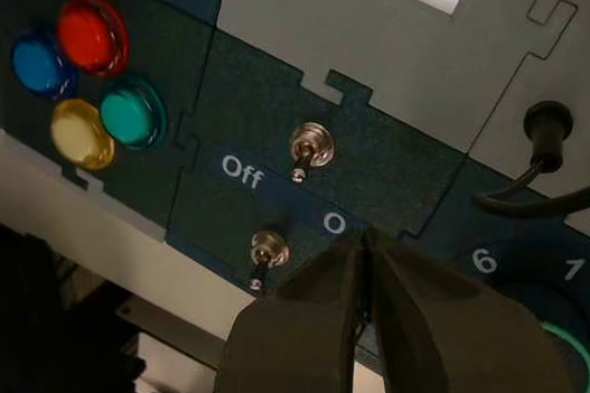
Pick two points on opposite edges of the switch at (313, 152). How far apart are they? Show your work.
Actual size ≈ 1.5 cm
Opposite edges: (291, 152), (334, 152)
Size in pixels = 334 − 291 = 43 px
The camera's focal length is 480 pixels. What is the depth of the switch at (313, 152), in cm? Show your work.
Depth = focal length × actual size ÷ size in pixels = 480 × 1.5 ÷ 43 = 16.7 cm
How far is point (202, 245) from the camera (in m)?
0.22
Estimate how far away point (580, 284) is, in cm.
16.0
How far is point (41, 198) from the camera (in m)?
0.38
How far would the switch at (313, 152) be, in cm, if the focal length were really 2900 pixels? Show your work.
Depth = focal length × actual size ÷ size in pixels = 2900 × 1.5 ÷ 43 = 101.2 cm
